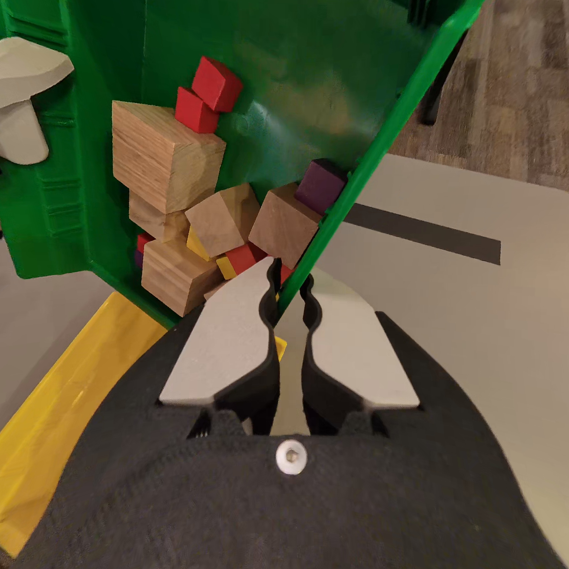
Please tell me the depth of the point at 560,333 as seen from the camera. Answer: 34.9 centimetres
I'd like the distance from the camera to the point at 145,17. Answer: 17.1 centimetres
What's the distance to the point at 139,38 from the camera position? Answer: 17.5 centimetres
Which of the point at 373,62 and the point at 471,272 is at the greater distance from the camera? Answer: the point at 471,272
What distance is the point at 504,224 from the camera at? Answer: 42.3 centimetres
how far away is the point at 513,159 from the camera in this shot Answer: 135.8 centimetres
